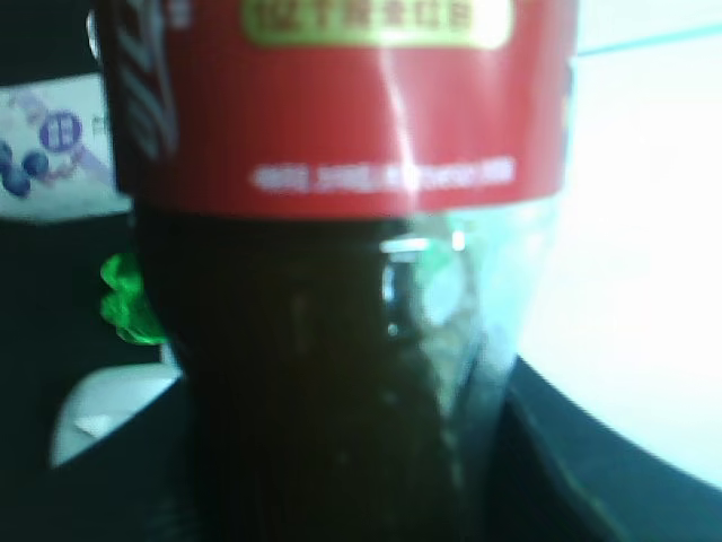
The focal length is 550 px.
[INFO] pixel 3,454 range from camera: 297 millimeters.
